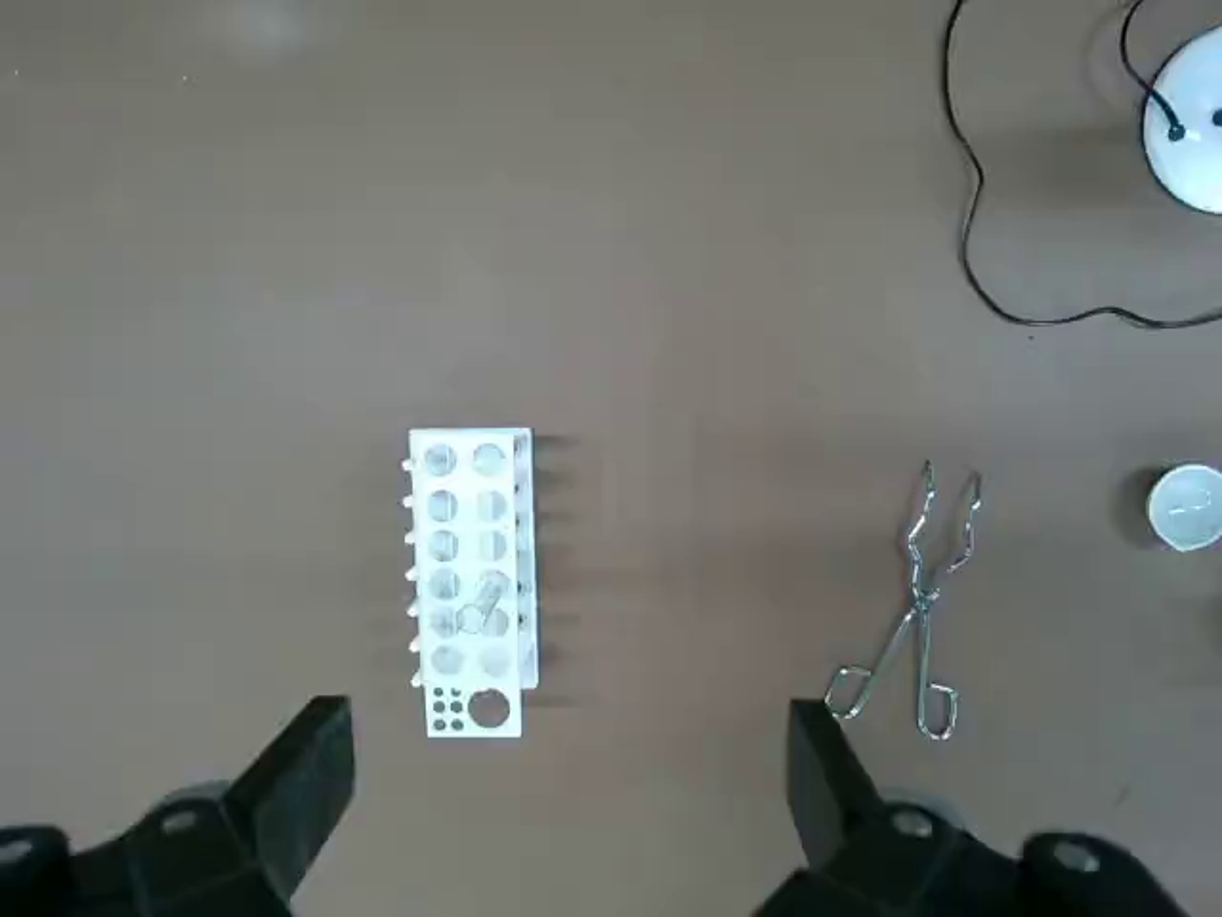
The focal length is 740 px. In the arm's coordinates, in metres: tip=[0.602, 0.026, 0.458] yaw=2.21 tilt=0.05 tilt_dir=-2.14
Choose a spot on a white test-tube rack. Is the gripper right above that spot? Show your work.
White test-tube rack: pixel (472, 579)
Going straight down, the gripper lands at: (624, 488)
Gap right in the image: about -0.107 m
Gap up in the image: about -0.055 m
Image right, in the arm's axes = (cos(yaw), sin(yaw)) = (cos(2.21), sin(2.21)) = (-0.597, 0.803)
Image up, in the arm's axes = (-sin(yaw), cos(yaw)) = (-0.803, -0.597)
Move = gap right * image right + gap up * image up = -0.107 * (-0.597, 0.803) + (-0.055) * (-0.803, -0.597) = (0.108, -0.053) m
New position = tip + move = (0.602, 0.026) + (0.108, -0.053) = (0.710, -0.027) m
Distance to move = sqrt(0.108^2 + (-0.053)^2) = 0.120 m
Lined up (within 0.02 m)? 0.120 >= 0.02, so no
